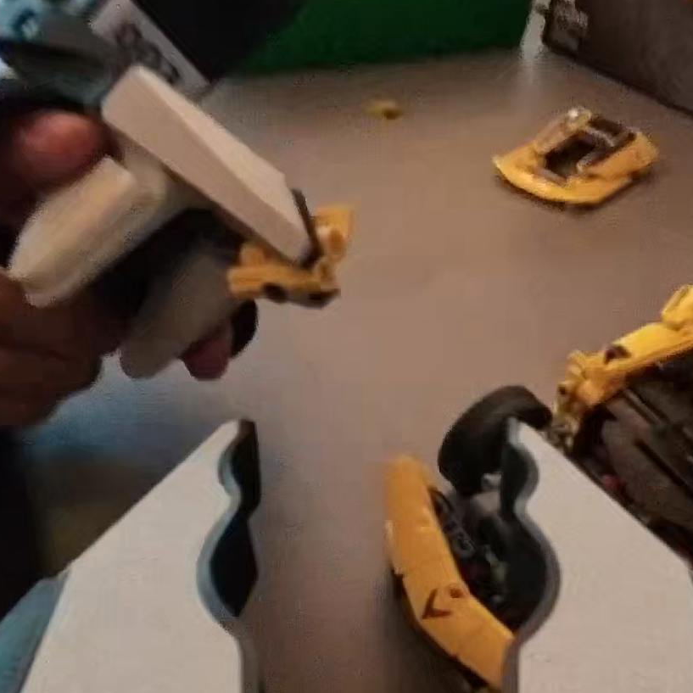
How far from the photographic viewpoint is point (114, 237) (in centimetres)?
16.9

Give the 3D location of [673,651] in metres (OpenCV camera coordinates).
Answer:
(0.039, 0.036, 0.072)

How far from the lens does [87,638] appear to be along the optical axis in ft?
0.259

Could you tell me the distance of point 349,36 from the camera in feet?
1.883

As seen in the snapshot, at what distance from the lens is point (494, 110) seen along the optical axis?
53.1 centimetres

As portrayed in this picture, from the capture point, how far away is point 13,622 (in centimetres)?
8.2

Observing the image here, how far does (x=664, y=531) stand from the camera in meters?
0.194

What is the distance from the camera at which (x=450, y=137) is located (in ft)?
1.619

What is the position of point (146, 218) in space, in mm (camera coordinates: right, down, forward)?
(-44, -25, 168)

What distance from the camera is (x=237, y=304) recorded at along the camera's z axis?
7.44 inches

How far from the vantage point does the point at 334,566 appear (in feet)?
0.722
